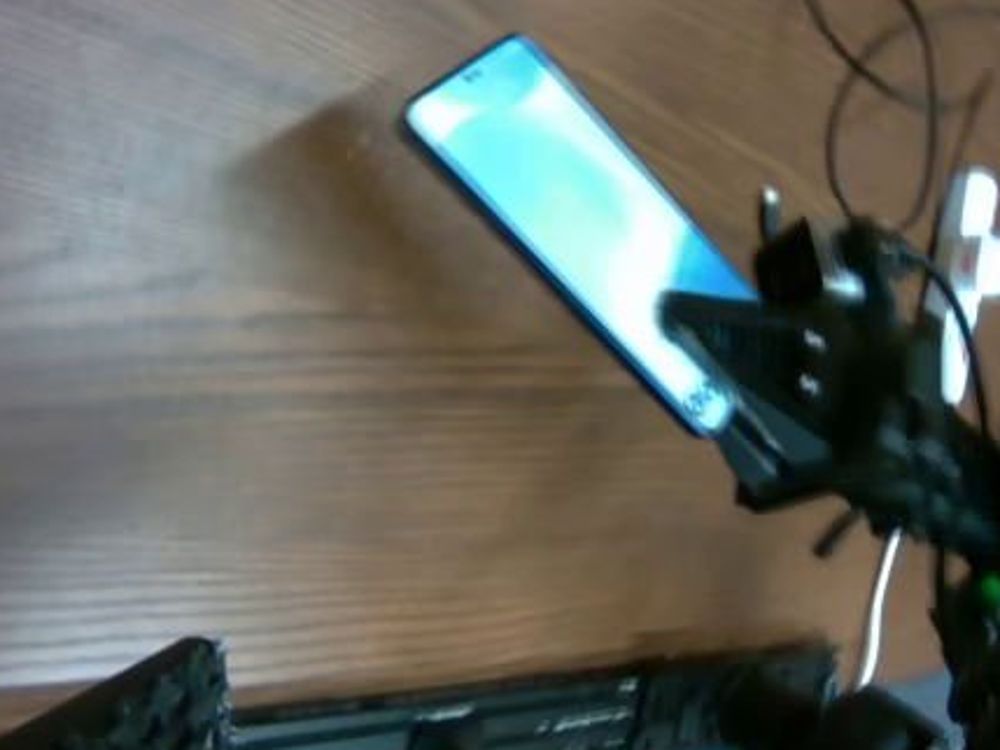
Query: In the left-right direction, how far is the phone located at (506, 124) from the fingers? Give it in mm. Answer in JSON. Count left as positive.
Result: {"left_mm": 23}
Query: Along the tool's pointing axis, how far past the tip is the phone? Give it in mm. Answer in JSON.
Result: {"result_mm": 214}
Query: wrist view, how much up or down to line the jaws with the phone? Give it in mm. Answer in JSON. Count up as positive.
Result: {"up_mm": 46}
